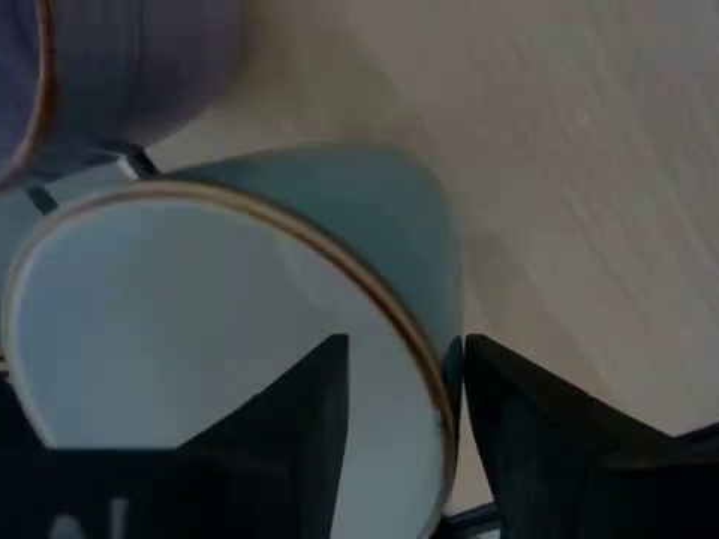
What side-to-side motion aligns the claw with the mug located at (x=90, y=62)? Give it in mm. Format: JSON Count right as positive.
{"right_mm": -67}
How much more must the gripper move forward for its fingers to be level with the mug located at (x=90, y=62)? Give it in mm. Format: JSON
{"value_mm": 9}
